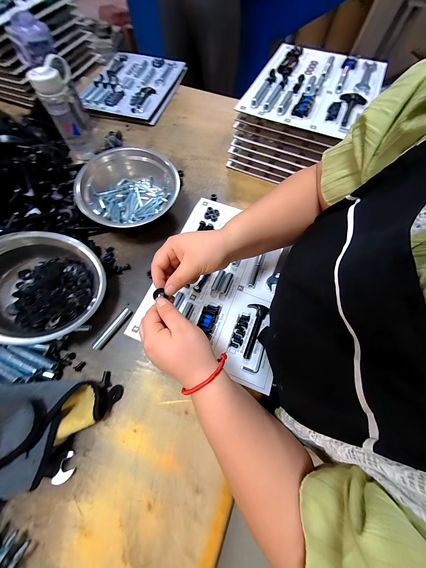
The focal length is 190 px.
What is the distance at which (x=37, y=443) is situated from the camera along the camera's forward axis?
265mm

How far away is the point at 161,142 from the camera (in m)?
0.590

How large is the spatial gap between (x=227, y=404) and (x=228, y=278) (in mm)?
232

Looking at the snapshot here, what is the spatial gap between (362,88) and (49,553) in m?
1.021

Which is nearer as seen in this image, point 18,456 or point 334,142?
point 18,456

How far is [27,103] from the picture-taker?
634 millimetres

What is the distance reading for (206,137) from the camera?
617mm

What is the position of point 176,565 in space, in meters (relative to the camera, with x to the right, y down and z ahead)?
(-0.048, 0.372, 0.249)

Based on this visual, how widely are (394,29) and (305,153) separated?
6.291ft

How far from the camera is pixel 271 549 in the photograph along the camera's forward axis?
187 millimetres

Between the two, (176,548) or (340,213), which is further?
(176,548)

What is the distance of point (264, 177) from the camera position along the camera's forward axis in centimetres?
52.5

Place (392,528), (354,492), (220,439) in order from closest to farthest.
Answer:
(392,528)
(354,492)
(220,439)

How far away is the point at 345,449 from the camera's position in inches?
5.95

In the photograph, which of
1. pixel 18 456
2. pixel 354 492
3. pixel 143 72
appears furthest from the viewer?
pixel 143 72

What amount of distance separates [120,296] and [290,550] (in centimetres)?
41.3

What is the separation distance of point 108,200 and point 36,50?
0.372m

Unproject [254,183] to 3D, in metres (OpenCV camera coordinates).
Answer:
(0.115, -0.280, 0.525)

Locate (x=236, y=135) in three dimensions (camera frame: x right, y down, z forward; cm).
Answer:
(6.0, -37.2, 47.2)

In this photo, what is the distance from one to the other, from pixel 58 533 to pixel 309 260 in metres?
0.500

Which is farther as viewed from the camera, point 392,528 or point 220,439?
point 220,439

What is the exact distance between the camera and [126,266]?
1.345 ft

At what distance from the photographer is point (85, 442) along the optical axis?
30.2 centimetres
